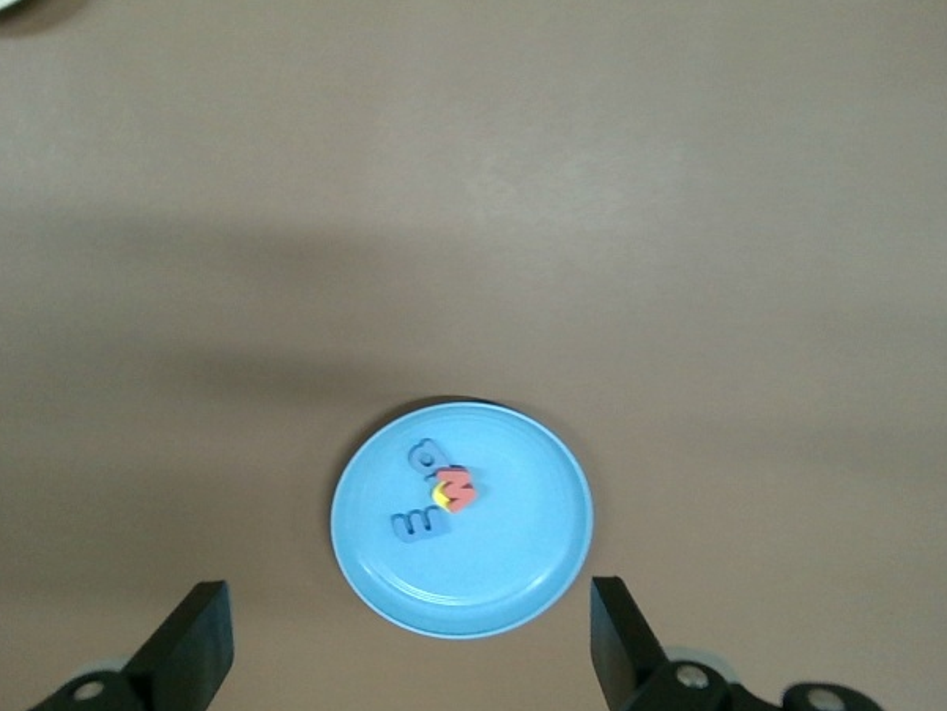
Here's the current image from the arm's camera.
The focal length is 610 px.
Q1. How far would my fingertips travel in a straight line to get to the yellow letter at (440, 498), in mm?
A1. 309mm.

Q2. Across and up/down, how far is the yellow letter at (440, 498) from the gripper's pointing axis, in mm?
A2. Right 4mm, then down 78mm.

